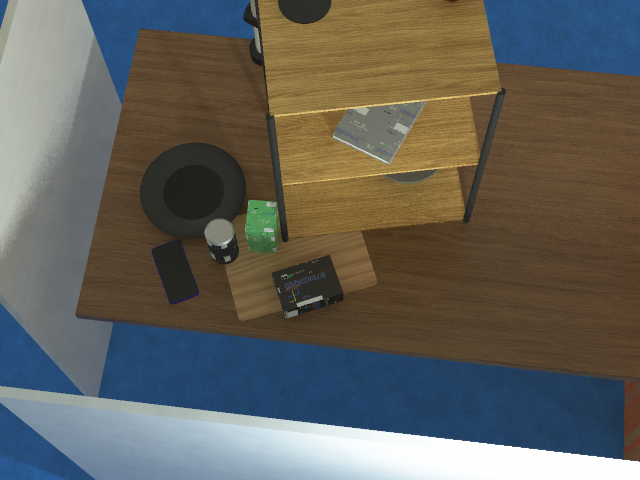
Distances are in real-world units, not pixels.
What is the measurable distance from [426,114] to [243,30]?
1.59 m

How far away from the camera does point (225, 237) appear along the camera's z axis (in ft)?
7.55

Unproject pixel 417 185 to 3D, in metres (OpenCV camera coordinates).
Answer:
(0.230, -0.129, 2.469)

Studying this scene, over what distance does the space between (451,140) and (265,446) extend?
736 mm

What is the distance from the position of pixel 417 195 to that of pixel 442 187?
0.06m

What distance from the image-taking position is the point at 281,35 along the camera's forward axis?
1.96 m

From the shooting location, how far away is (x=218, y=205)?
8.072 feet

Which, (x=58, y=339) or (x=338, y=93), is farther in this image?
(x=58, y=339)

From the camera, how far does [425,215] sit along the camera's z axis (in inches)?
96.03

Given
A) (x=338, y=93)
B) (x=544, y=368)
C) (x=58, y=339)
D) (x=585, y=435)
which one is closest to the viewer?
(x=338, y=93)

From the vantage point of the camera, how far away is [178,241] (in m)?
2.42

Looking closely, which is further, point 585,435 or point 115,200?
point 585,435

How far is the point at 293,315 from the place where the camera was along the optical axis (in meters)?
2.35

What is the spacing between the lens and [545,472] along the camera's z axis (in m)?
1.95

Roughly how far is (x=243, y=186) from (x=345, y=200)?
0.24 metres

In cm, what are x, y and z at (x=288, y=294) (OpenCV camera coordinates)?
(-7.0, 12.1, 231.9)

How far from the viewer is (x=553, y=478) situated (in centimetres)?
199.4

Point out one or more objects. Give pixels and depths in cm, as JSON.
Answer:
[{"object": "box", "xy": [307, 286], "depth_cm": 232.6}]
